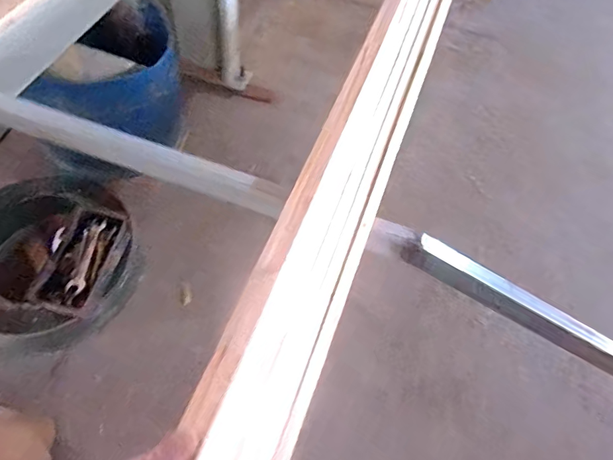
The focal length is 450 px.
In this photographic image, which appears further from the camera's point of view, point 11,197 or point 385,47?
point 11,197

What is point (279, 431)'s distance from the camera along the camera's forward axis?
0.425m

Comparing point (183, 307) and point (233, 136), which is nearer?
point (183, 307)

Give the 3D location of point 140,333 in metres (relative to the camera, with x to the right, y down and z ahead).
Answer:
(-0.510, 0.317, 1.375)

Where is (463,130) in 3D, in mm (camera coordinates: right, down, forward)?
(706, -448, 2001)

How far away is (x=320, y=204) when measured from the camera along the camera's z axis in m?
0.534

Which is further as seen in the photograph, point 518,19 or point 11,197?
point 518,19

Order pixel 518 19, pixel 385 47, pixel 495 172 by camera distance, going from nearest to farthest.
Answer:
pixel 385 47 → pixel 495 172 → pixel 518 19

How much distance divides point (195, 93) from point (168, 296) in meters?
0.836

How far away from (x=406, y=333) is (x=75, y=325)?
1013mm

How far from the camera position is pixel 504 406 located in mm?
1360

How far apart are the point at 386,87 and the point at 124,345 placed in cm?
110.4

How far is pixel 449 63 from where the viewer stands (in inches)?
84.64

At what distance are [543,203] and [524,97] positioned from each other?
0.543 metres

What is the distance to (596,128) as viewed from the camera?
1999 millimetres

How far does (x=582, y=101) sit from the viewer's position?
2066 millimetres

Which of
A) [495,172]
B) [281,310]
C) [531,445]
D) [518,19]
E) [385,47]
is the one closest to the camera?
[281,310]

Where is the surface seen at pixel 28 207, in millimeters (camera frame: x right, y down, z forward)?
(-894, -73, 1443)

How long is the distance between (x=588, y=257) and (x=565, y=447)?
2.355ft

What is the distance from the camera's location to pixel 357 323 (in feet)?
4.938

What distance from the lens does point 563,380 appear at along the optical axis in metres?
1.386

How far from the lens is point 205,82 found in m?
1.760

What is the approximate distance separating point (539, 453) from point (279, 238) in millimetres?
1206
